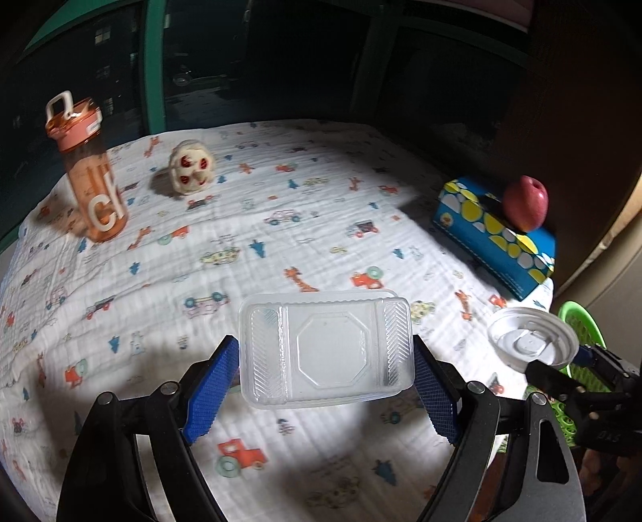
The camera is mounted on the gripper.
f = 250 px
Question: Which is further into the scene, the spot at (x=143, y=255) or the spot at (x=406, y=459)? Return JSON.
Answer: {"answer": "spot at (x=143, y=255)"}

Question: What's the distance from my viewpoint to the spot at (x=403, y=435), in cm? Return JSON.
Answer: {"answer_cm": 18.5}

Question: Please give distance of the spot at (x=234, y=281) from the spot at (x=406, y=459). [cm] Return JSON.
Answer: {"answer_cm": 25.9}

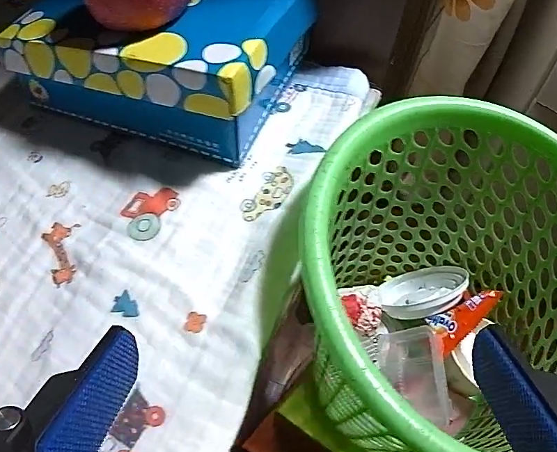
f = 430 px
Question: Which is further into the scene, the spot at (x=99, y=131) or the spot at (x=482, y=376)? Return JSON.
Answer: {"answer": "spot at (x=99, y=131)"}

Question: What's the distance from my viewpoint to the spot at (x=355, y=439), in cm? Return JSON.
Answer: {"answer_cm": 34.6}

Question: Please give distance of the spot at (x=201, y=129) from the spot at (x=99, y=131). [cm] Return JSON.
Answer: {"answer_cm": 10.6}

